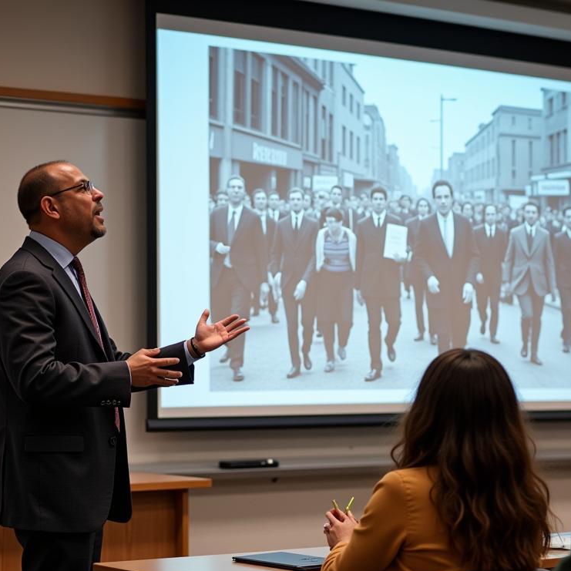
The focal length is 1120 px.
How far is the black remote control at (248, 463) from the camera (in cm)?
486.7
